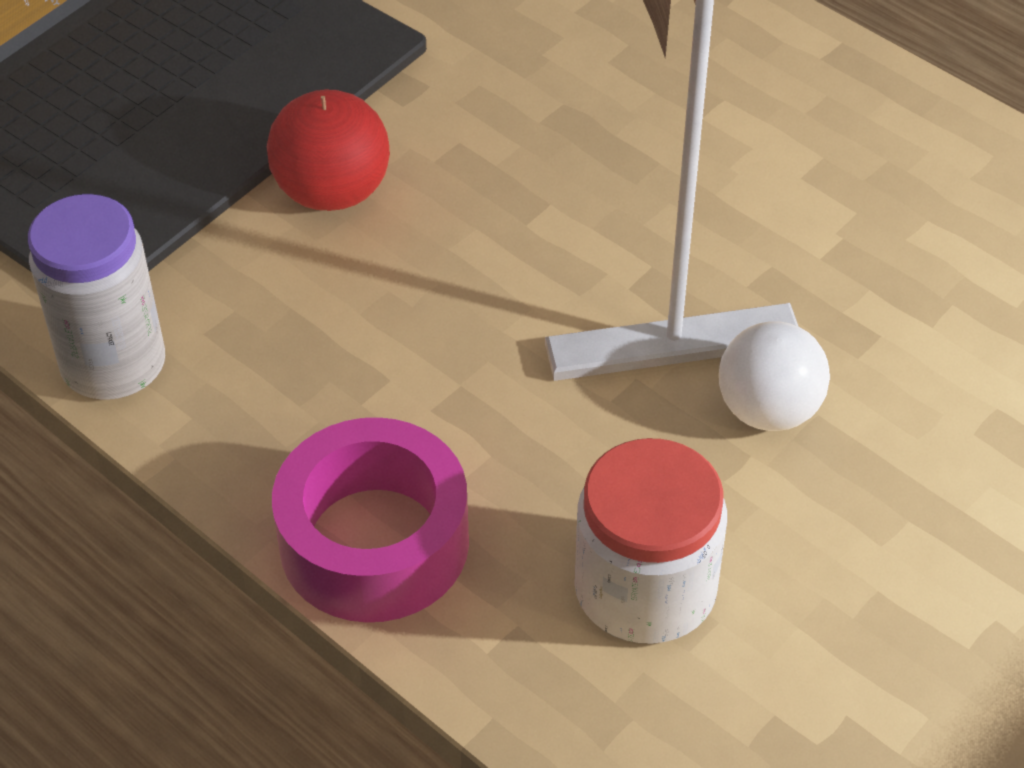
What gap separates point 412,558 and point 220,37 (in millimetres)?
504

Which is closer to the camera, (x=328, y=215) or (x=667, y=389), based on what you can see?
(x=667, y=389)

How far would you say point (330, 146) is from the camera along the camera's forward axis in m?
1.280

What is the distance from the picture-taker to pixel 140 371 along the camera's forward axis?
121.9 centimetres

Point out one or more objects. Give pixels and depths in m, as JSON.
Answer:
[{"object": "ball", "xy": [774, 376], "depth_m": 1.167}]

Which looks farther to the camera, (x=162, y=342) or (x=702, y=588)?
(x=162, y=342)

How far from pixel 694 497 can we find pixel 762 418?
0.131 meters

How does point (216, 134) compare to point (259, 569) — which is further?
point (216, 134)

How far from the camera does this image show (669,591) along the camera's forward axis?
107.3 centimetres

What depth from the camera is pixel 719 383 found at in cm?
120.0

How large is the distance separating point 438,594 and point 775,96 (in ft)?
1.582

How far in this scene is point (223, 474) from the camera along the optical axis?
1.196m

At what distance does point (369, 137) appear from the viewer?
129.2 centimetres

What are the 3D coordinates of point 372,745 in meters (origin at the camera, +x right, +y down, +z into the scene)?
(-0.141, 0.365, 1.993)

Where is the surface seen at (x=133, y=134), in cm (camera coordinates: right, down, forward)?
(-26.2, -17.3, 136.6)

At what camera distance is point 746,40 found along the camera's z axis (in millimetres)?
1444

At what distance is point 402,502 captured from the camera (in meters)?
1.182

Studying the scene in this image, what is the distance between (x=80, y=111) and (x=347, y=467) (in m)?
0.382
